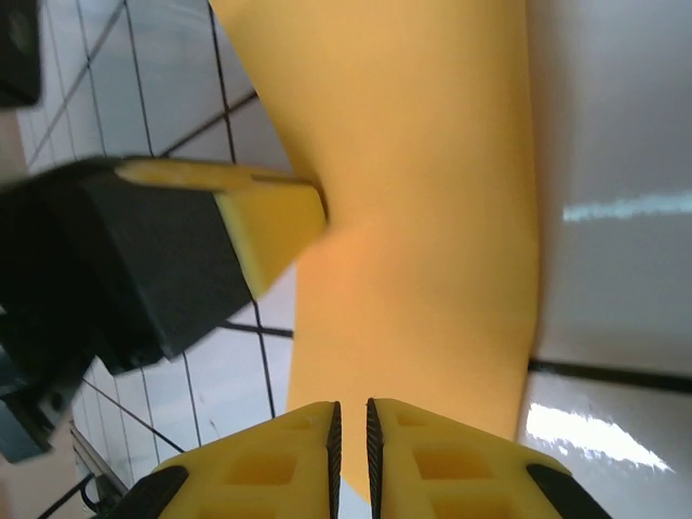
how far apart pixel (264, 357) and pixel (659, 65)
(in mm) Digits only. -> 175
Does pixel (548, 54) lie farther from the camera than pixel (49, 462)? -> no
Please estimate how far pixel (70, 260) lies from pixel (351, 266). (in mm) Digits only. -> 85
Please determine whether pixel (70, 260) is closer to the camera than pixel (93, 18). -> yes
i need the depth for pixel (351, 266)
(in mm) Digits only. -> 146
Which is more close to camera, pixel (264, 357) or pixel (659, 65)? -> pixel (659, 65)
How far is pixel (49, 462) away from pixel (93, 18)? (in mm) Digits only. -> 691
